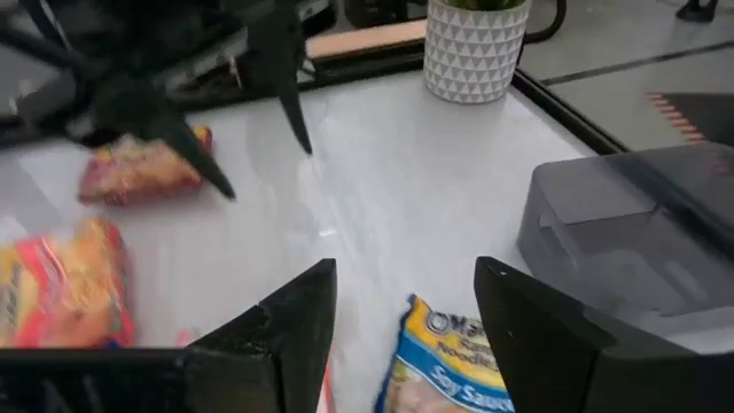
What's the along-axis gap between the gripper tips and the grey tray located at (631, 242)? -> I'd say 0.229 m.
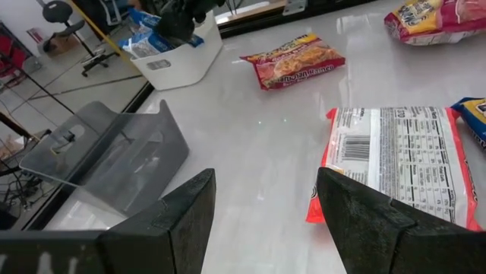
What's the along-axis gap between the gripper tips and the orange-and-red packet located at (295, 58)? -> I'd say 0.294 m.
